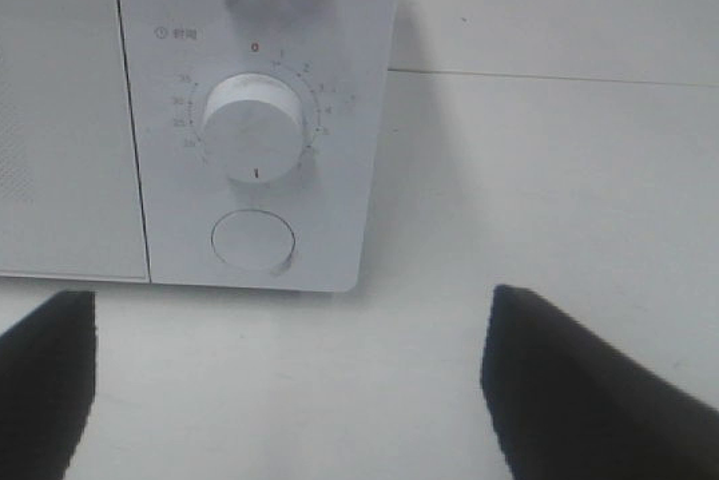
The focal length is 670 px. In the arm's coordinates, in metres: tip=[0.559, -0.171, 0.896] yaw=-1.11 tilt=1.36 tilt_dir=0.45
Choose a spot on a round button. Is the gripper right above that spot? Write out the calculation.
Round button: pixel (253, 241)
Where the gripper would land: below the image
Error right in the image ≈ -0.006 m
Error up in the image ≈ 0.132 m
Image right, in the arm's axes = (cos(yaw), sin(yaw)) = (cos(-1.11), sin(-1.11)) = (0.445, -0.896)
Image up, in the arm's axes = (-sin(yaw), cos(yaw)) = (0.896, 0.445)
Move = error right × image right + error up × image up = -0.006 × (0.445, -0.896) + 0.132 × (0.896, 0.445) = (0.116, 0.064) m
Goal = tip + move = (0.559, -0.171) + (0.116, 0.064) = (0.675, -0.107) m
Distance to move = √(0.116² + 0.064²) = 0.132 m
Lined up (within 0.02 m)? 0.132 ≥ 0.02, so no
